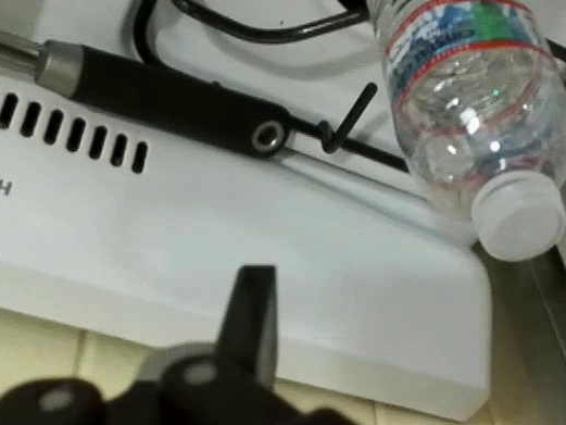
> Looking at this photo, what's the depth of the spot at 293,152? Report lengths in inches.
approx. 18.0 in
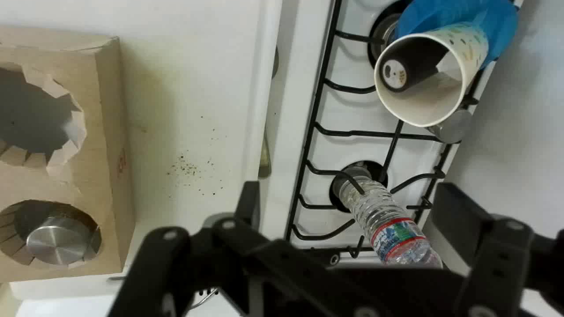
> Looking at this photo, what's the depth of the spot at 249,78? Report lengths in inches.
approx. 13.2 in
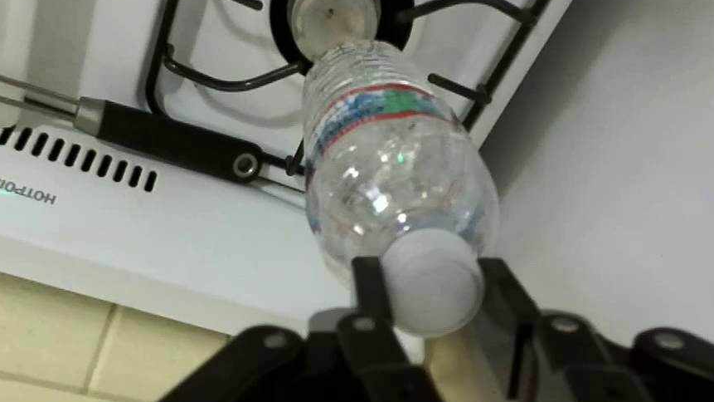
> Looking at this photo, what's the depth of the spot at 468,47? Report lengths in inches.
approx. 17.5 in
